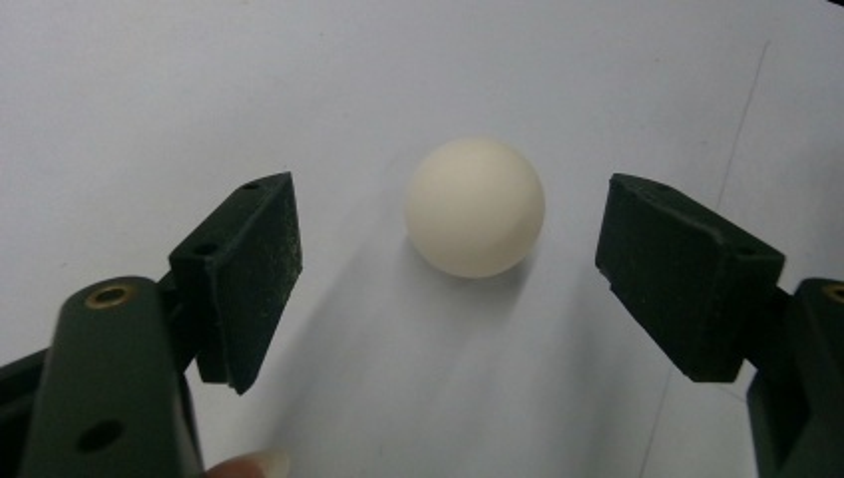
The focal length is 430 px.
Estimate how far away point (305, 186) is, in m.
0.147
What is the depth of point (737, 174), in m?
0.172
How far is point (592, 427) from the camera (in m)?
0.119
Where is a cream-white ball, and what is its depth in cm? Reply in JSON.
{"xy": [474, 206], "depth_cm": 10.6}
